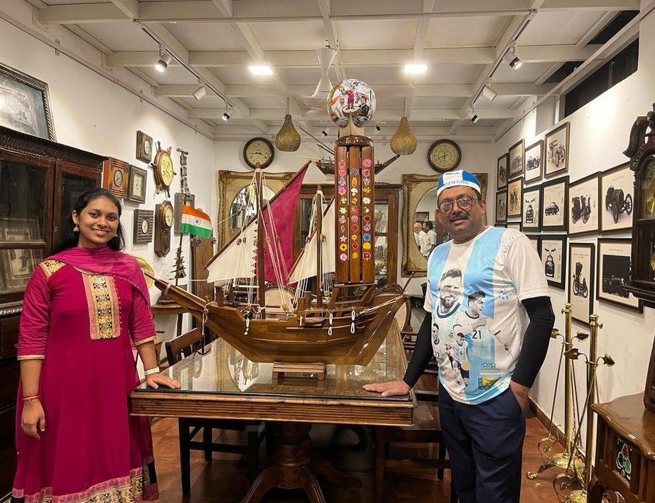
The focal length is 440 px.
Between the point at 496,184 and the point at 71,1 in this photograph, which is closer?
the point at 71,1

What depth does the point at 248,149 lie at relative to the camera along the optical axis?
553 cm

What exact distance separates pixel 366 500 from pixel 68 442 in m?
1.56

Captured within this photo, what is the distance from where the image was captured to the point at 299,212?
5051 millimetres

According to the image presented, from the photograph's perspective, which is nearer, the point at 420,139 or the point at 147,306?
the point at 147,306

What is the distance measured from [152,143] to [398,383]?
338cm

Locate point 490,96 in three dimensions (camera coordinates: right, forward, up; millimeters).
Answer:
(1287, 3477, 1229)

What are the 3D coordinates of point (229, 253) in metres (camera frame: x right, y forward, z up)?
(-0.52, 2.33, -0.01)

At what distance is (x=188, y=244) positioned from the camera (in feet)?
15.8

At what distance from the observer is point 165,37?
288 centimetres

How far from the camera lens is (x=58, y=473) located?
1512 mm

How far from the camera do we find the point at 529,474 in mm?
2637

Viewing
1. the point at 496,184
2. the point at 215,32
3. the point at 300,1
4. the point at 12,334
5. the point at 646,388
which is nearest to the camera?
the point at 646,388

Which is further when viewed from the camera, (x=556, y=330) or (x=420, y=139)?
(x=420, y=139)

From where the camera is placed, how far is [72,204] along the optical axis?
2.46 m

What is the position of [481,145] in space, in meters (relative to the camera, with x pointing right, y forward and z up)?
(1.86, 5.32, 1.28)

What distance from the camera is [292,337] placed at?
1674 millimetres

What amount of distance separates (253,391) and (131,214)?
2661 millimetres

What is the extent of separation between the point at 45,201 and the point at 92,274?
3.11 feet

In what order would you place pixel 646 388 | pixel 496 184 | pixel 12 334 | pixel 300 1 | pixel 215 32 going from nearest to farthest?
pixel 646 388 → pixel 12 334 → pixel 300 1 → pixel 215 32 → pixel 496 184

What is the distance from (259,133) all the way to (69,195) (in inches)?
131

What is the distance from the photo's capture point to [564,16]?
102 inches

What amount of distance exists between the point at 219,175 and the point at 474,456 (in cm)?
475
